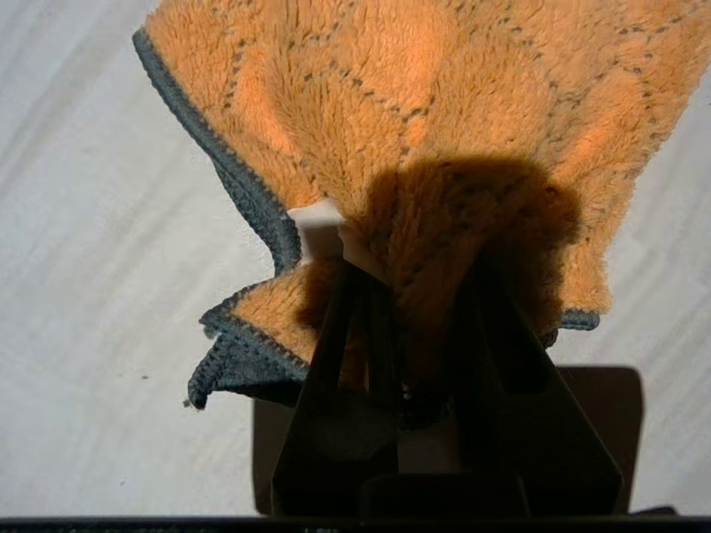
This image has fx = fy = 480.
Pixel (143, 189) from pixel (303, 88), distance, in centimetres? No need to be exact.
They're about 7 cm apart.

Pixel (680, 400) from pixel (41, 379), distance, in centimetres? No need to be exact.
They're about 20 cm apart.

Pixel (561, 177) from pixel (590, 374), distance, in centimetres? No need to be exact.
They're about 7 cm apart.

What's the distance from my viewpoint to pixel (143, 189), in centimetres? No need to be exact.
That's 15 cm.

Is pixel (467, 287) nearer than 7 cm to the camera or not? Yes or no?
No

